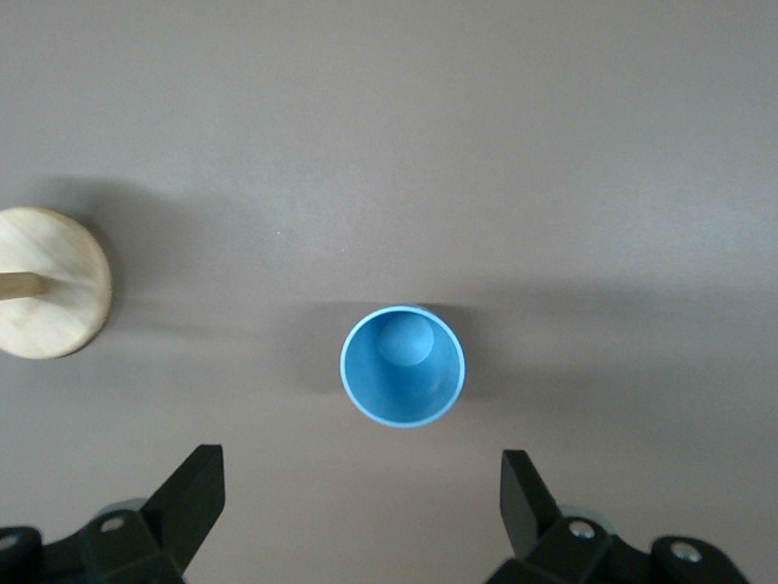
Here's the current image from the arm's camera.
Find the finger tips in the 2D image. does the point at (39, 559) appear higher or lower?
In the 2D image, the point at (39, 559) appears lower than the finger tips.
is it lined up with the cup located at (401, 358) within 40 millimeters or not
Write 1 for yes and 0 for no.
1
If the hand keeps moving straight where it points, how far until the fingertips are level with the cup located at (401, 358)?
The cup located at (401, 358) lies ahead of the gripper tips, along the gripper axis, by 0.241 meters.
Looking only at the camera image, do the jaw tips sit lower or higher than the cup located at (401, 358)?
In the camera image, the jaw tips appear lower than the cup located at (401, 358).
